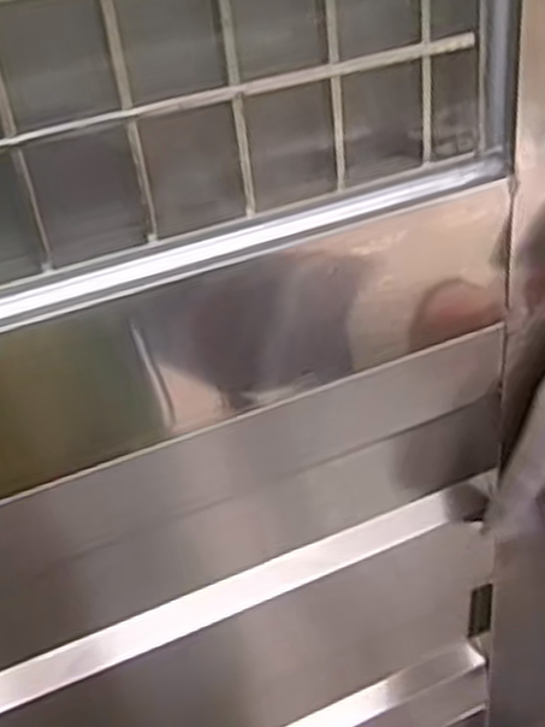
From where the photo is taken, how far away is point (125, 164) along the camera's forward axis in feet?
1.296

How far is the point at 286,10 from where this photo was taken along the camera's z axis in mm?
397

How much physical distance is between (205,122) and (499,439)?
240mm

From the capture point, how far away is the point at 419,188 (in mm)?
443

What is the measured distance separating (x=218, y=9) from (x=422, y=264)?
0.974 feet

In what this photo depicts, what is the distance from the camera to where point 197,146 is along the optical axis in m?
0.405

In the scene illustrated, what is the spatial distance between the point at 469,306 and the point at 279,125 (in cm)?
21.4

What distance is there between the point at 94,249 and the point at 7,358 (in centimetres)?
32.7

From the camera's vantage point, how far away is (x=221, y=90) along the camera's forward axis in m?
0.395

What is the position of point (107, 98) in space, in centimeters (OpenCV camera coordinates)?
(-6.2, -9.7, 37.7)

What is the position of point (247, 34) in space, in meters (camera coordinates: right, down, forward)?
(-0.009, -0.125, 0.392)

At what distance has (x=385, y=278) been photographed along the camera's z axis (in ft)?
2.192

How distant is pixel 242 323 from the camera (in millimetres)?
755

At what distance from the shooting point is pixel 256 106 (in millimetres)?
405

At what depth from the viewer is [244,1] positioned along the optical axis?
0.387 meters

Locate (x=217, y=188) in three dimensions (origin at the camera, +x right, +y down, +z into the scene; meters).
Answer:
(-0.023, -0.071, 0.414)
